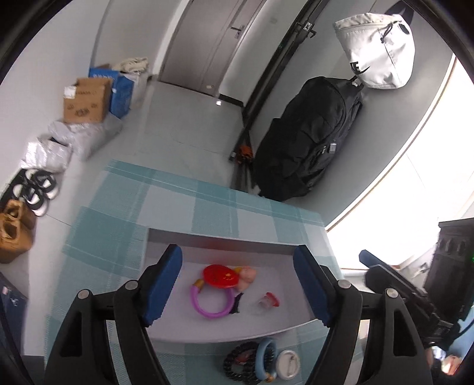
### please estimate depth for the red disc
190 millimetres

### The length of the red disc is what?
41 millimetres

